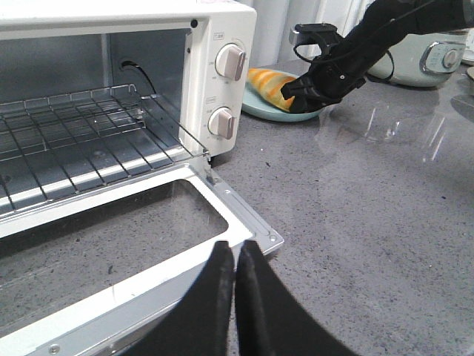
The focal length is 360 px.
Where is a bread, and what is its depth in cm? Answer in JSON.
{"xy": [267, 81], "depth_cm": 66.4}
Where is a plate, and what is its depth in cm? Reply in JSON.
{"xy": [254, 105], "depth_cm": 61.5}
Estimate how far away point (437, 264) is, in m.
0.393
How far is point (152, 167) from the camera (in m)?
0.407
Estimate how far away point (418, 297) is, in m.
0.355
